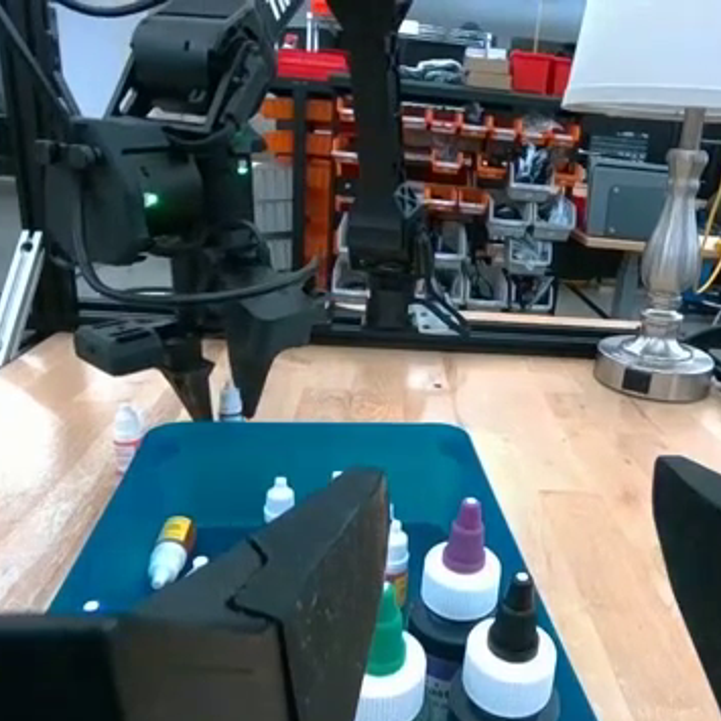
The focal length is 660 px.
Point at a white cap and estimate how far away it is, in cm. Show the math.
Position in the image: (508, 687)
Endpoints: (463, 663), (553, 678)
Size in the image = √((553 − 463)² + (678 − 663)²) = 91 px
True size ≈ 2.7 cm
Depth = focal length × true size ÷ size in the image = 660 × 2.7 ÷ 91 = 19.6 cm
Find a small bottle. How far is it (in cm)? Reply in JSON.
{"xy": [175, 545], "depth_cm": 35.4}
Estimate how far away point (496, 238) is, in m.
2.30
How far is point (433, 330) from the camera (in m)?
0.78
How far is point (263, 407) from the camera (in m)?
0.58
